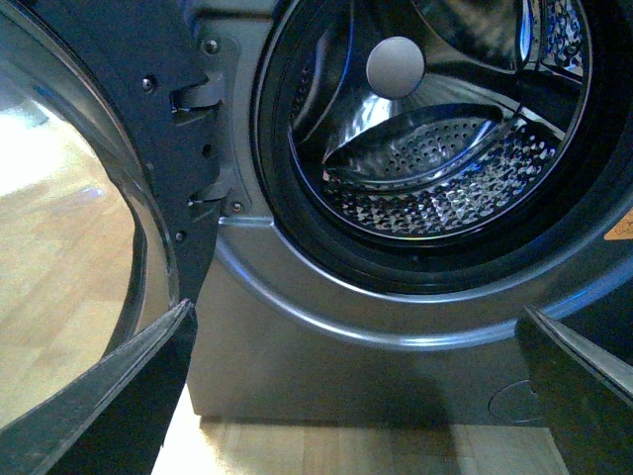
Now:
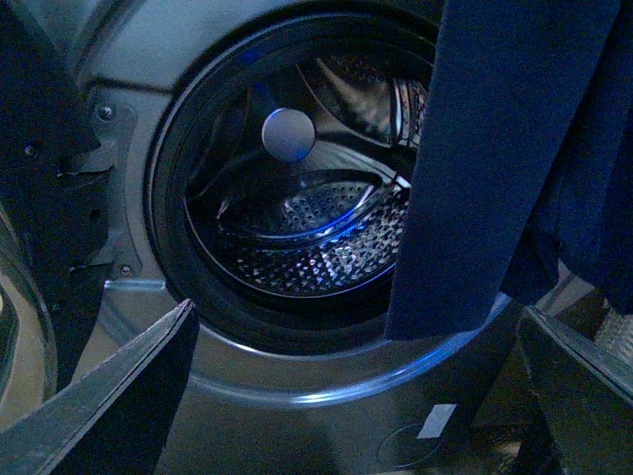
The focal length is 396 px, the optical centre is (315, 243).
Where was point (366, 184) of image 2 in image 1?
[483, 120]
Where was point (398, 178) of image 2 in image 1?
[522, 110]
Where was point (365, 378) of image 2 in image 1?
[478, 325]
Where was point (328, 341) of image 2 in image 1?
[438, 284]
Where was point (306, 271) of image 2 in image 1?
[413, 216]
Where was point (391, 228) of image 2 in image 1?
[512, 167]
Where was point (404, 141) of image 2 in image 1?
[531, 64]
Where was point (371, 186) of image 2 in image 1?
[489, 122]
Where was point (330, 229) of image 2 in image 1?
[441, 171]
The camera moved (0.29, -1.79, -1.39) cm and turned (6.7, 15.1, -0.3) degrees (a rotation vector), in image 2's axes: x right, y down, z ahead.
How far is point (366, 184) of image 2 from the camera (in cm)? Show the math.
In image 1: (483, 120)
Lens distortion: small
Without the rotation = (483, 120) rotated by (-6.7, -15.1, 0.3) degrees = (367, 177)
Parallax in y = 177 - 184 = -7 px, too small to triangulate
Estimated depth ≈ 87.1 cm
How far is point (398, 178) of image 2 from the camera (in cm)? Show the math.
In image 1: (522, 110)
Lens distortion: small
Without the rotation = (522, 110) rotated by (-6.7, -15.1, 0.3) degrees = (399, 170)
Parallax in y = 170 - 178 = -8 px, too small to triangulate
Estimated depth ≈ 86.9 cm
